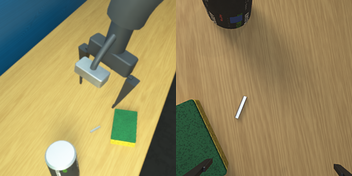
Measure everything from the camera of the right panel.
<question>Which way and how far, horizontally and vertically, to line the fingers up with the driver bit in inches? Digits only. Positive means right and down.</question>
<answer>(-1.9, -1.5)</answer>
<question>Relative to the gripper, how far over to the left or right is the sponge in inches? Digits only. Positive means right.</question>
<answer>-4.1</answer>
<question>Report the distance the sponge lies ahead of the fingertips along the gripper's heading. Answer in inches. Digits only.</question>
<answer>1.5</answer>
<question>Robot, how far forward along the gripper's pointing direction is the driver bit from your fingertips in inches? Digits only.</question>
<answer>3.1</answer>
